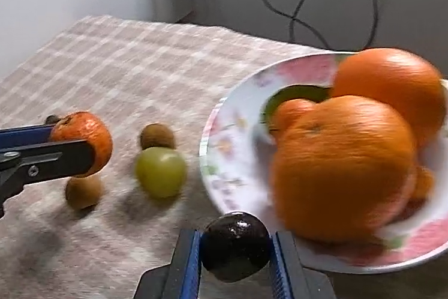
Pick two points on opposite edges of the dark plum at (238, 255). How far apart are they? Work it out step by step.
Actual span ≈ 2.2 cm
Endpoints: (219, 217), (249, 277)
Span in pixels = √((249 − 219)² + (277 − 217)²) = 67 px
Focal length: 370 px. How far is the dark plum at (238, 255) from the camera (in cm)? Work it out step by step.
Distance = focal length × actual span ÷ span in pixels = 370 × 2.2 ÷ 67 = 12.1 cm
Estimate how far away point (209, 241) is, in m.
0.114
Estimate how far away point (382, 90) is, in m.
0.191
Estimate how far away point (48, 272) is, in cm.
20.4
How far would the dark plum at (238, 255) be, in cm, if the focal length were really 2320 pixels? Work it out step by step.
Distance = focal length × actual span ÷ span in pixels = 2320 × 2.2 ÷ 67 = 76.2 cm
